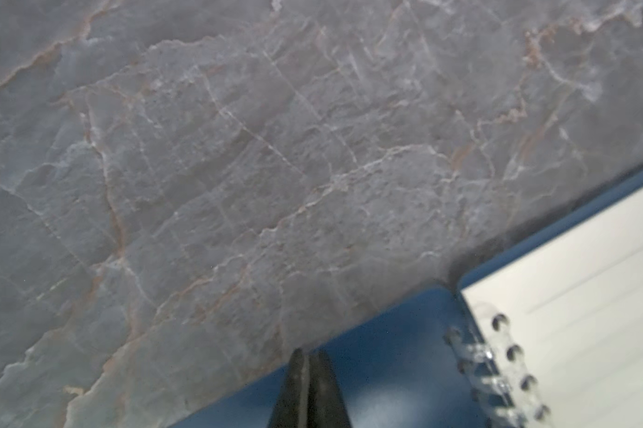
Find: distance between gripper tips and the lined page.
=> Around 0.100 m
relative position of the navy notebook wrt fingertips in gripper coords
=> 0.087 m to the right, 0.001 m up, 0.003 m forward
